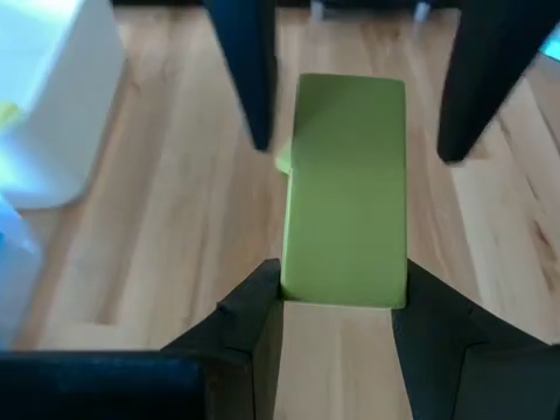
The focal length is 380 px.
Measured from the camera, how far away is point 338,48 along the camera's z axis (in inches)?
13.99

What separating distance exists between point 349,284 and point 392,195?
0.077ft

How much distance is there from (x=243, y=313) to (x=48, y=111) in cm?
22.4

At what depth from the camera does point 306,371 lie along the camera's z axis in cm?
20.3

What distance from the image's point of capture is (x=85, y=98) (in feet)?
0.923

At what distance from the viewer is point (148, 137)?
30.8cm

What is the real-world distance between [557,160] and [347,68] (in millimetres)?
188

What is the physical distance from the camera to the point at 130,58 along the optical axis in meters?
0.362

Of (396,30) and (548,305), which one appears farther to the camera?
(396,30)

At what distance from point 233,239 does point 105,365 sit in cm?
21.8

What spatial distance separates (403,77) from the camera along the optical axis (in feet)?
1.087

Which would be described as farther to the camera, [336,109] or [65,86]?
[65,86]

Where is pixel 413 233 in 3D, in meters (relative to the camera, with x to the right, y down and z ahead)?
(0.090, 0.016, 0.249)

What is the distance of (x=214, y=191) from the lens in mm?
276

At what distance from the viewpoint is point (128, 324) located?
0.226 meters

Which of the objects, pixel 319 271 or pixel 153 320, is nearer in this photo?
pixel 319 271

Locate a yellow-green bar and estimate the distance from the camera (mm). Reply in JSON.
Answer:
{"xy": [344, 193], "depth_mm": 90}

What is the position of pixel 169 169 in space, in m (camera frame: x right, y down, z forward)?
(-0.082, -0.030, 0.289)
